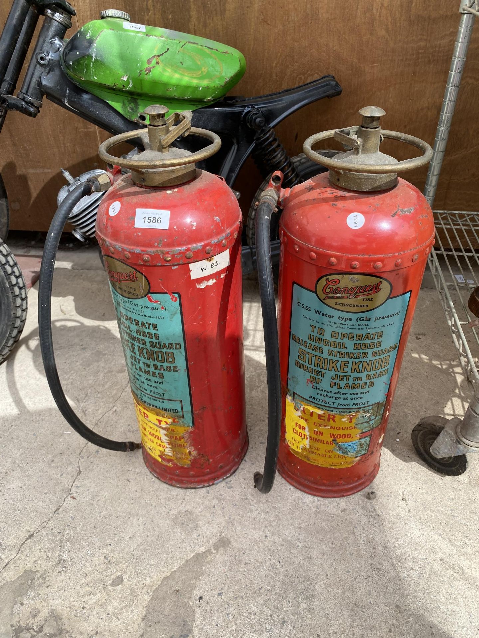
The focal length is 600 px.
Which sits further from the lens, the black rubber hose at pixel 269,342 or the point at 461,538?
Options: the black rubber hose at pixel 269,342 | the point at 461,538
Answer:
the point at 461,538
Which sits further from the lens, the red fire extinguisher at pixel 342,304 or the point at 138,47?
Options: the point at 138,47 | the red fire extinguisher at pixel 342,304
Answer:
the point at 138,47
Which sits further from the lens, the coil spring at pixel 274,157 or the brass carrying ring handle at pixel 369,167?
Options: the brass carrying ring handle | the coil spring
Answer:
the coil spring
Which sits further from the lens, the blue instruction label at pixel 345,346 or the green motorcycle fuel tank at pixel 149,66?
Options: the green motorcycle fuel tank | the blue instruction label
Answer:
the green motorcycle fuel tank
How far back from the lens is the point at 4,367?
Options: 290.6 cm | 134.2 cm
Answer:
134.2 cm
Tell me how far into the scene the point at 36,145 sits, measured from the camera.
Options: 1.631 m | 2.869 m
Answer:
1.631 m
